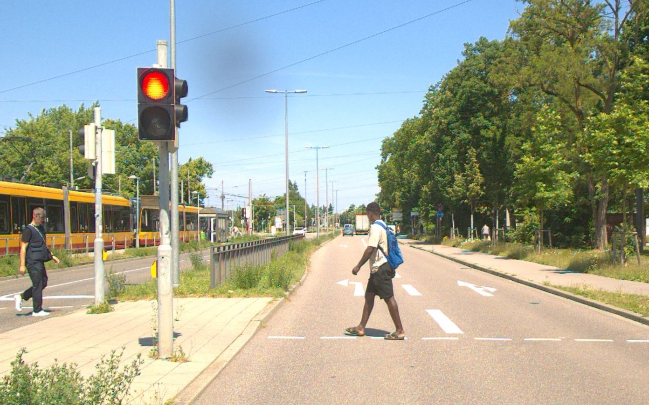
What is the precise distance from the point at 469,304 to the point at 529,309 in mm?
1209

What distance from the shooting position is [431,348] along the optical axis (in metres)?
9.27

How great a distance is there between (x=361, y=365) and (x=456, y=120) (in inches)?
2129

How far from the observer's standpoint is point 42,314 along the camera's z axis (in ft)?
44.7

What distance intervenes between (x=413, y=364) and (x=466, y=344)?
5.14 ft

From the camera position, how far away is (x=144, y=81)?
26.3 feet

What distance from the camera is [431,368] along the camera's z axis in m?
7.91

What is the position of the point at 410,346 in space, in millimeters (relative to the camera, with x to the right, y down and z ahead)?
(1085, 1737, 9465)

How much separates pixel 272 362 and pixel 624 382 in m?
3.75

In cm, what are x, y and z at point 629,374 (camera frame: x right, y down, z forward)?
(319, 172, 767)

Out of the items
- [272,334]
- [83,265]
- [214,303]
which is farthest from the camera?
[83,265]

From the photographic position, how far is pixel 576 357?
872 cm

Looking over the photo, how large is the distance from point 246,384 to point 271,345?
2394 millimetres

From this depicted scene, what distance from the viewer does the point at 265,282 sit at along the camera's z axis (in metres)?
18.0

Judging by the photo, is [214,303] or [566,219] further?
[566,219]

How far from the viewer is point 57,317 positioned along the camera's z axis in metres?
12.9

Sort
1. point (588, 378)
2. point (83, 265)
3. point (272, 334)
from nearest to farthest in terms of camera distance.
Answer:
point (588, 378), point (272, 334), point (83, 265)

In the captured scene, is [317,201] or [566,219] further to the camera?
[317,201]

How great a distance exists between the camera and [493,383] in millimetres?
7229

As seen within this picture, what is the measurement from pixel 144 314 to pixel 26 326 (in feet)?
6.03

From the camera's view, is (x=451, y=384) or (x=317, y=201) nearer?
(x=451, y=384)

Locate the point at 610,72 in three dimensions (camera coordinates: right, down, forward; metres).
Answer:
(13.77, -5.98, 35.73)

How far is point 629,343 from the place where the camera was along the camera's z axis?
9737 mm
